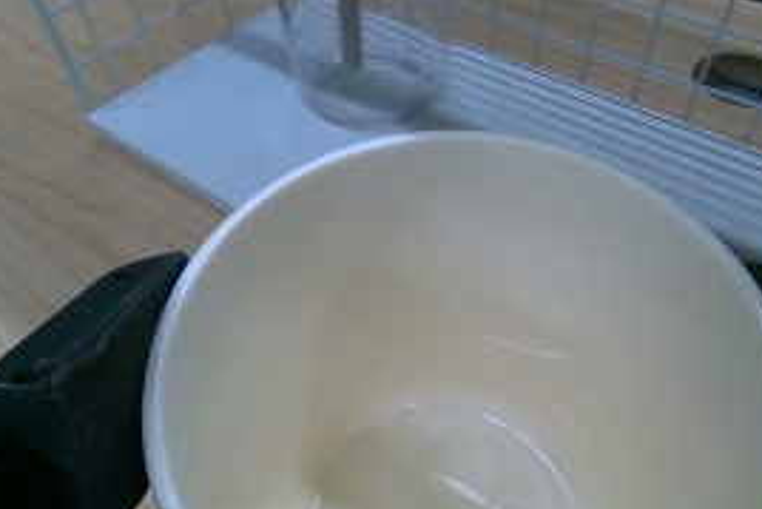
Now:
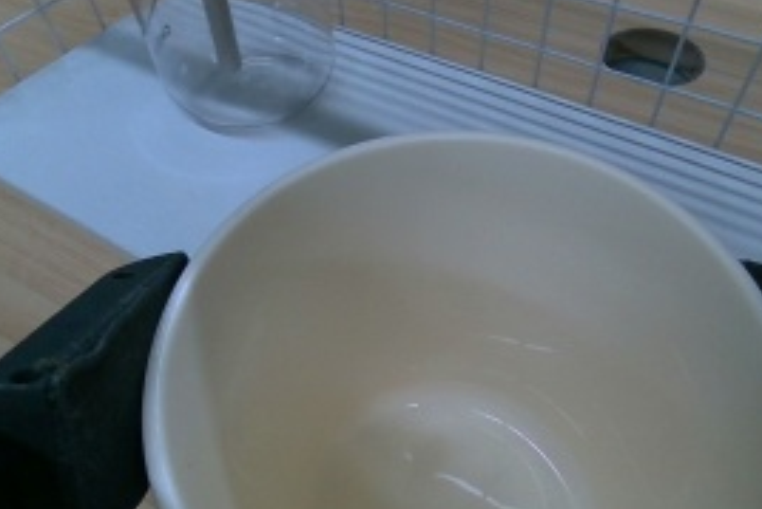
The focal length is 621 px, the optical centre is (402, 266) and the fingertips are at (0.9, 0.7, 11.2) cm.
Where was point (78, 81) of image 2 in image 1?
[210, 73]
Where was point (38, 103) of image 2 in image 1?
[175, 91]
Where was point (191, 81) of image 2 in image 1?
[315, 78]
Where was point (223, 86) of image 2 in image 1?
[343, 85]
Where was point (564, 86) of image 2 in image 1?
[662, 102]
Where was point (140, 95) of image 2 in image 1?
[268, 88]
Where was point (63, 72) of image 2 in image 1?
[197, 65]
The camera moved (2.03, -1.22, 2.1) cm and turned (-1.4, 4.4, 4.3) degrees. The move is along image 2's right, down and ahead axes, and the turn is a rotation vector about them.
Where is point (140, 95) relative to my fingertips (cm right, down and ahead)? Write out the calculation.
Same point in image 1: (268, 88)
Lens distortion: small
Corrected for the turn = (268, 88) rotated by (1.4, -4.4, -4.3) degrees = (202, 80)
Shift in x = 202 - 140 = 62 px
Pixels from centre = 202 - 402 = -200 px
Depth = (focal length · move right - pixels from centre · move ahead) / shift = (621 · 2.03 - (-200) · 2.1) / 62 = (1260.63 - (-420)) / 62 = 1680.63 / 62 = 27.1 cm
Right of the camera ≈ -11.5 cm
Down from the camera ≈ -7.6 cm
From the fingertips = (right, down, depth) - fingertips = (-11.5, -7.6, 27.1) - (0.9, 0.7, 11.2) = (-12.4, -8.3, 15.9) cm
Between the fingers? no
